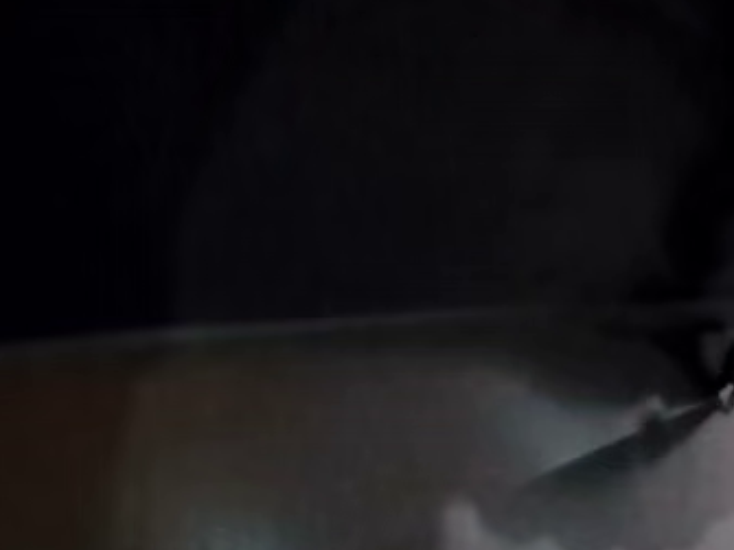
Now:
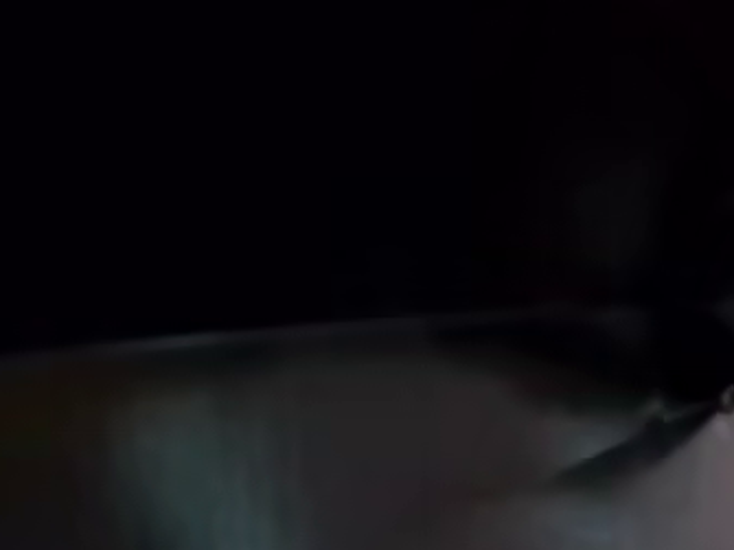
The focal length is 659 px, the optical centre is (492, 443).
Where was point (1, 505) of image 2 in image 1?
on the gripper
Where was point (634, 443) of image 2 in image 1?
on the gripper
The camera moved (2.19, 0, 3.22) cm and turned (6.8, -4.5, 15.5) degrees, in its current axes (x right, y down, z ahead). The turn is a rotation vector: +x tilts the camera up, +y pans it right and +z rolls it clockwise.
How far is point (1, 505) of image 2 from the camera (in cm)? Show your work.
Same point in image 1: it moves with the camera, so can't triangulate
Estimated depth ≈ 5.2 cm
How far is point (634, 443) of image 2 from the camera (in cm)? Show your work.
Same point in image 1: it moves with the camera, so can't triangulate
Estimated depth ≈ 8.8 cm
